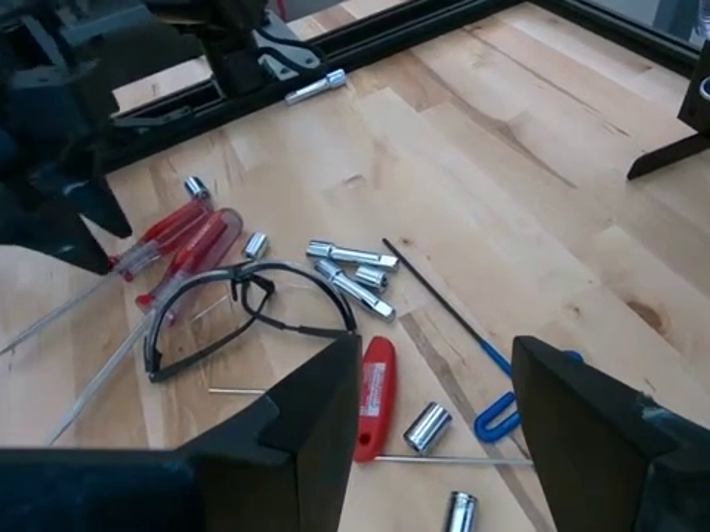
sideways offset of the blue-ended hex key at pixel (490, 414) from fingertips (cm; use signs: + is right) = 4.5
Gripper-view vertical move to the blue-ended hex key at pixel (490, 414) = down
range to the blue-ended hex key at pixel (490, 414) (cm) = 27.5
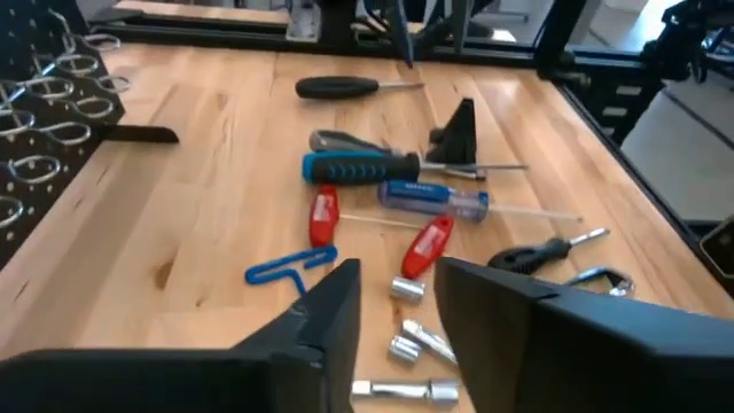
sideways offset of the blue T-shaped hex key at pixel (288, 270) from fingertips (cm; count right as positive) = -7.8
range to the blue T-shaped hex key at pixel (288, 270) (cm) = 30.7
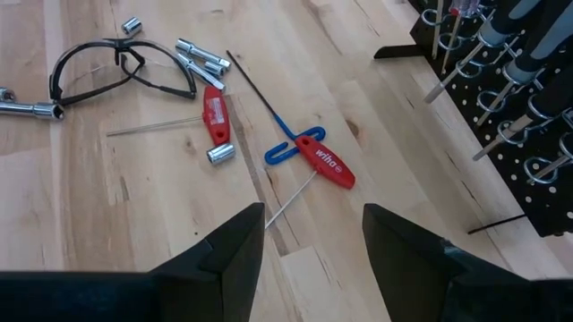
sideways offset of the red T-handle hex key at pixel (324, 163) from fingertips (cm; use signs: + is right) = 2.7
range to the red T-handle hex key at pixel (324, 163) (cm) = 30.0
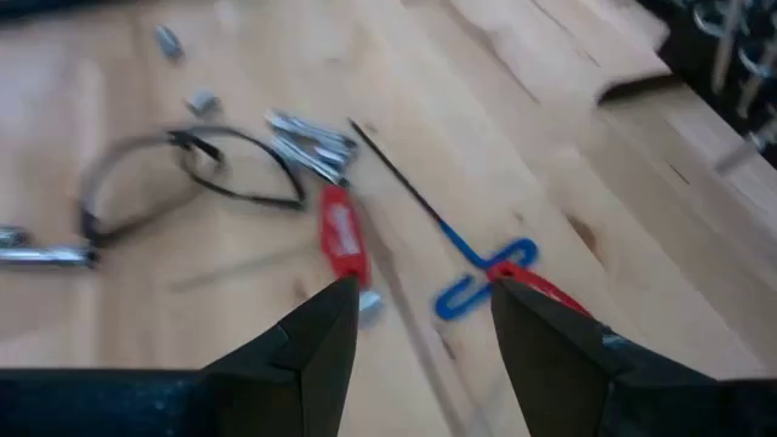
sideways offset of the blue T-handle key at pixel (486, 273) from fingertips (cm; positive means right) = 4.8
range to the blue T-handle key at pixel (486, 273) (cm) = 24.1
